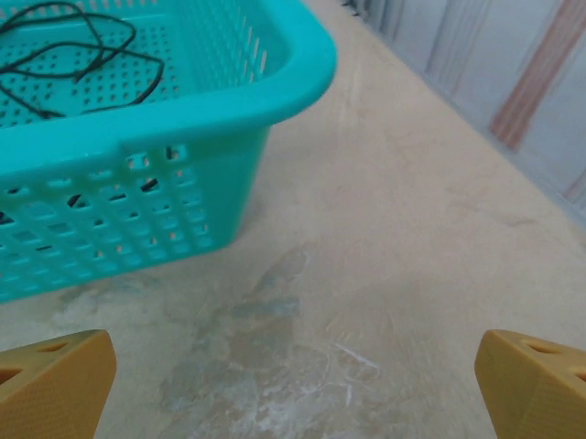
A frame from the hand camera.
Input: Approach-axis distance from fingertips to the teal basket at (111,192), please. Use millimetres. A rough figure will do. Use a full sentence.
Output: The approach depth from the fingertips to the teal basket is about 36 millimeters.
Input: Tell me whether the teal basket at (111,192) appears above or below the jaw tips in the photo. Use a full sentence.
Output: The teal basket at (111,192) appears above the jaw tips in the photo.
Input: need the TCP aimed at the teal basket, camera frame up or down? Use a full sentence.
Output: Aiming the end effector at the teal basket requires, in the camera image, a move up.
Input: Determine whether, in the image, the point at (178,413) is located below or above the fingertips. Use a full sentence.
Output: In the image, the point at (178,413) is below the fingertips.
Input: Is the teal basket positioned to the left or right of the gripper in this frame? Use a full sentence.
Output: The lateral correction needed for the teal basket is to the left.
